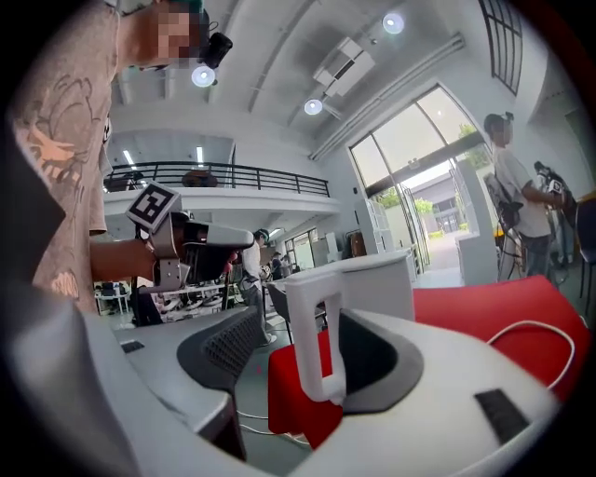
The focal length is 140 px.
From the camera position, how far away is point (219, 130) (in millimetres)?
3124

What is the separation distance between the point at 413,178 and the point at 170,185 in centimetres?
619.1

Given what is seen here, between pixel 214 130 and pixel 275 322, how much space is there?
4.962 m

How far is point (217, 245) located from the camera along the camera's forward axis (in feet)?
0.632

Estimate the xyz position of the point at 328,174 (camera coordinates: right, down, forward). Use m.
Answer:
(1.088, -2.293, 4.773)

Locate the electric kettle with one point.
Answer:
(372, 279)

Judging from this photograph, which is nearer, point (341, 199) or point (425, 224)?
point (425, 224)

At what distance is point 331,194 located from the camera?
4.756m

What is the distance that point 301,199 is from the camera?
3.844m

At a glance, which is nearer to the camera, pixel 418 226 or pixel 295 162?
pixel 418 226

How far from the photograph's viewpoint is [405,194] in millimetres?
3101

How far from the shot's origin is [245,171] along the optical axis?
11.592 feet

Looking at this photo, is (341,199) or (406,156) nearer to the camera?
(406,156)

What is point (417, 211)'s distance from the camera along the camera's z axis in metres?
2.973

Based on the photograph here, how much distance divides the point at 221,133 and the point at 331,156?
3662 millimetres

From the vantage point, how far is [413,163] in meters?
2.675

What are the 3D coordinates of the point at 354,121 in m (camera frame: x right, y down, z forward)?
(1.649, -3.424, 3.269)

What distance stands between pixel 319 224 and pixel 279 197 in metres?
2.284
